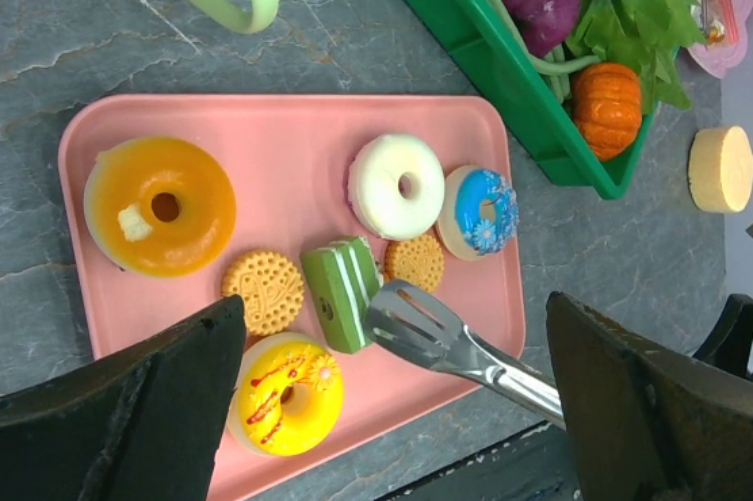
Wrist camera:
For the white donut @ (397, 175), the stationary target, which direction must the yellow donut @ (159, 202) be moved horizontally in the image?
Right.
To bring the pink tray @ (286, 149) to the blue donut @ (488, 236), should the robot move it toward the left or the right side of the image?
Right.
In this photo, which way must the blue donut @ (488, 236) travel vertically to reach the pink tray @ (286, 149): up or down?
Up.
